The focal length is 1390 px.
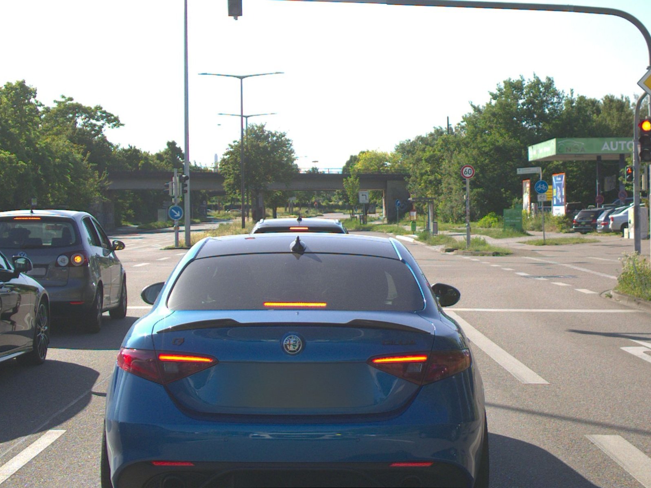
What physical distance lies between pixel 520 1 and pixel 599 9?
1.49m

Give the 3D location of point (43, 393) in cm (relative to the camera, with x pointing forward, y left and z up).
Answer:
(1186, 239, -126)

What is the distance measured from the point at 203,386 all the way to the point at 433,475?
1.09 m

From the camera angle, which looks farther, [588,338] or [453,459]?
[588,338]

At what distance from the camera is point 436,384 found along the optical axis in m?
6.20

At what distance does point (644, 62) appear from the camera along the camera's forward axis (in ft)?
85.3

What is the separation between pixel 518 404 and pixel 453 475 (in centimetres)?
539

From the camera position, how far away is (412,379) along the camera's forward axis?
6.21m

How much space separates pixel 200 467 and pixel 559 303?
18.8 m

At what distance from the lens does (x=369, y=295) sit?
21.5ft

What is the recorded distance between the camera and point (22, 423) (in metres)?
10.2

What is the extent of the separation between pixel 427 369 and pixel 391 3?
20.5 meters

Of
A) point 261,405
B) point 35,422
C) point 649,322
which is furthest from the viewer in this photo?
point 649,322

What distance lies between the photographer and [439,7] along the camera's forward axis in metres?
26.1

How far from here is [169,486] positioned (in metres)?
6.05

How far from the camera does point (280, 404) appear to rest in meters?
6.16

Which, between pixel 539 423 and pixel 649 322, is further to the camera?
pixel 649 322

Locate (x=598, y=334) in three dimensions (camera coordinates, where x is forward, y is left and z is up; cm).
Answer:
(1855, -364, -120)

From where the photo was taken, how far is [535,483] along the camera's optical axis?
7.99m

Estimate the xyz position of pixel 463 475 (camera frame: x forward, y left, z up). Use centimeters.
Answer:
(620, -61, -102)

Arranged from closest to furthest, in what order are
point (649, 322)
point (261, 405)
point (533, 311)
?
point (261, 405) → point (649, 322) → point (533, 311)

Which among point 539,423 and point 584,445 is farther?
point 539,423

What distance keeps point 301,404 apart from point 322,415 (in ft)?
0.35
